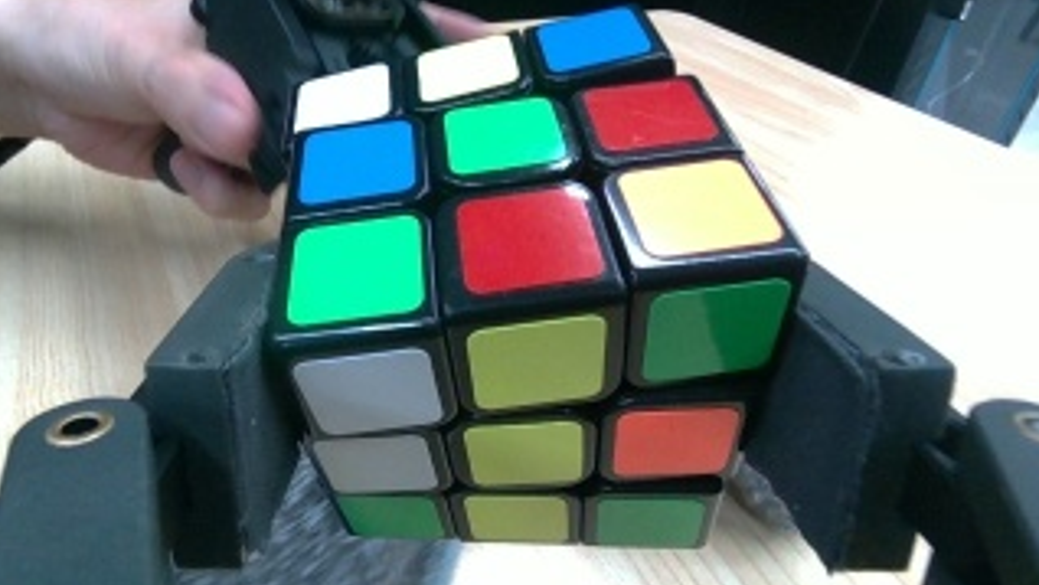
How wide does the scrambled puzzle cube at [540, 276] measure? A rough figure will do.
0.06 metres
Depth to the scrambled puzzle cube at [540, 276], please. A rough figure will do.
0.07 metres
